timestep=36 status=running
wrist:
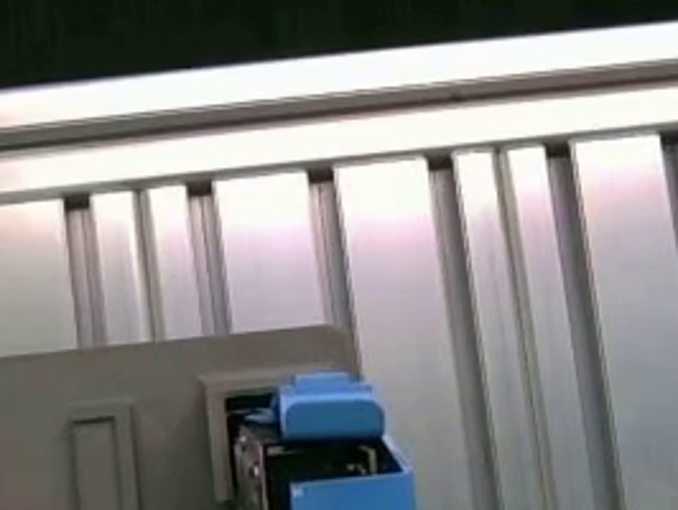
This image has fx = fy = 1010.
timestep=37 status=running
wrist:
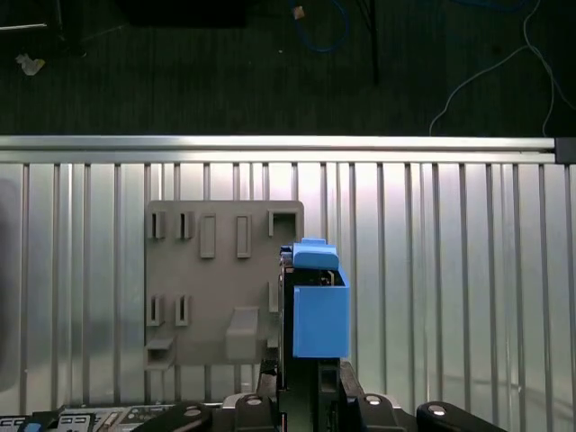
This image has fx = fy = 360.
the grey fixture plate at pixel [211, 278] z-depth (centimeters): 46.8
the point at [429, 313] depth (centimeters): 49.4
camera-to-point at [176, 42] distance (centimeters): 129.1
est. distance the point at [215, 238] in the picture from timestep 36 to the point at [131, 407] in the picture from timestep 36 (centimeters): 6.2
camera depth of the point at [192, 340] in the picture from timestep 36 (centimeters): 31.4
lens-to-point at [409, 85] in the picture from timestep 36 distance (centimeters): 33.7
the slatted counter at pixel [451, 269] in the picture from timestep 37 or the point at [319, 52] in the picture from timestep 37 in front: slatted counter at pixel [451, 269] in the picture from timestep 37
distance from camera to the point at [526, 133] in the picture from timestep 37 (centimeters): 137.1
